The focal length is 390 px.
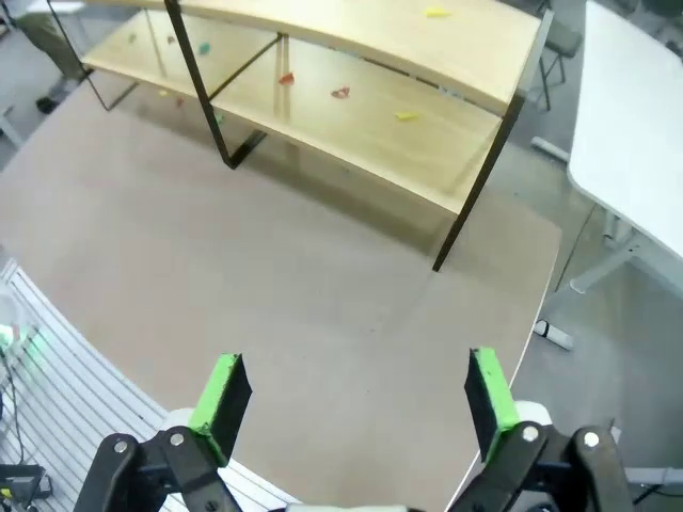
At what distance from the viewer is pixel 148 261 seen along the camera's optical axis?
0.594m

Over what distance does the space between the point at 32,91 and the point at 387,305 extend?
319.4 cm

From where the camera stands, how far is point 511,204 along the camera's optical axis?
638 millimetres

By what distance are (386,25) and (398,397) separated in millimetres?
459

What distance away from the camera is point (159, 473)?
3.35 inches

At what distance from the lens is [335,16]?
327 mm

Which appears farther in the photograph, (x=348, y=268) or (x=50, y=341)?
(x=50, y=341)

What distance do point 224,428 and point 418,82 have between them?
0.563 metres

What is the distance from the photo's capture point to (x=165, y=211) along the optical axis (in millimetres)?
632

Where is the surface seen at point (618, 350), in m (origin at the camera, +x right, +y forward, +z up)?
(1.172, 1.309, -0.369)

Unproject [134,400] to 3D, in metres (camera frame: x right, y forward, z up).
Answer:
(-0.398, 0.635, -0.264)

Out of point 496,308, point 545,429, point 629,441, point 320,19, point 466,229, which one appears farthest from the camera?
point 629,441

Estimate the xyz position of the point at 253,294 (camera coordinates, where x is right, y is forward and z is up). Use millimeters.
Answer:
(-134, 572, -48)

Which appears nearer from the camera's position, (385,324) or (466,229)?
(385,324)

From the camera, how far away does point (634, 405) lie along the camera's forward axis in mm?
1209

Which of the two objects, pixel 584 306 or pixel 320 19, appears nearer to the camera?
pixel 320 19

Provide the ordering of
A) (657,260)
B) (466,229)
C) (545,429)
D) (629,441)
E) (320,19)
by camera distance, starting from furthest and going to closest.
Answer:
1. (657,260)
2. (629,441)
3. (466,229)
4. (320,19)
5. (545,429)

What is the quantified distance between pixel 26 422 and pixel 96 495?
88.0cm

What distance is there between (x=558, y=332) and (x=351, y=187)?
112.6 centimetres

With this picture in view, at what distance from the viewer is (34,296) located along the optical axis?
71.2 cm

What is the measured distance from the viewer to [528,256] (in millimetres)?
596

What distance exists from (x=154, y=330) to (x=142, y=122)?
47.4 cm

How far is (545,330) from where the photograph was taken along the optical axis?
1316 mm
